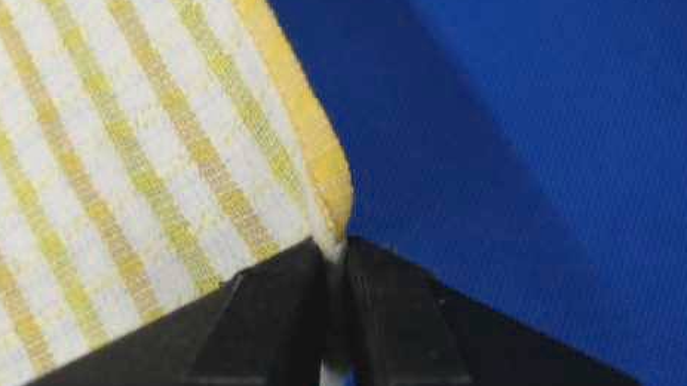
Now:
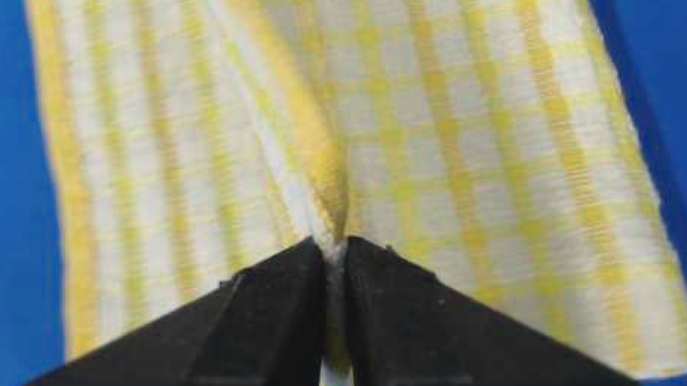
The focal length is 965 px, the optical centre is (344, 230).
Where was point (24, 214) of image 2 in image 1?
out of view
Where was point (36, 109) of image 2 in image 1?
out of view
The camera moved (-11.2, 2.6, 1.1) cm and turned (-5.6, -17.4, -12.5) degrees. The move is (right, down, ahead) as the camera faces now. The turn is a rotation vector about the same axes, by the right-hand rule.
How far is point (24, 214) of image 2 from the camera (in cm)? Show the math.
In image 1: out of view, so can't triangulate
Depth by eye ~ 24.1 cm
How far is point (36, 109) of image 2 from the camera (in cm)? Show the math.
In image 1: out of view, so can't triangulate
Depth by eye ~ 24.8 cm
